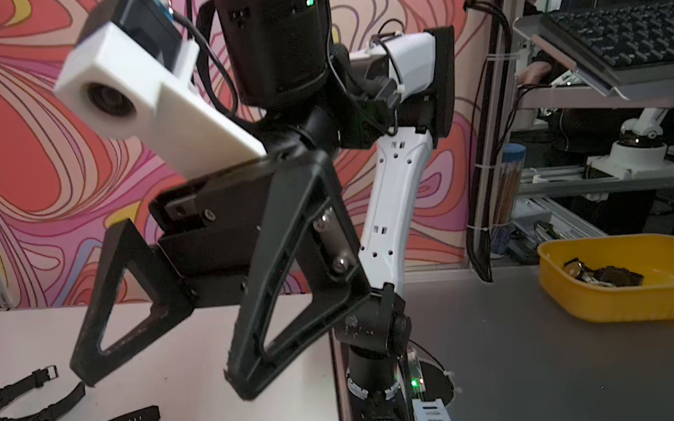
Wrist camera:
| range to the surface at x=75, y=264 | 76.0 centimeters |
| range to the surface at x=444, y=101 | 52.6 centimeters |
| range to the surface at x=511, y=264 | 84.1 centimeters |
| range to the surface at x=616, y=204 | 119.8 centimeters |
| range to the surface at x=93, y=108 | 15.0 centimeters |
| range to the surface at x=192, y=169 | 19.8 centimeters |
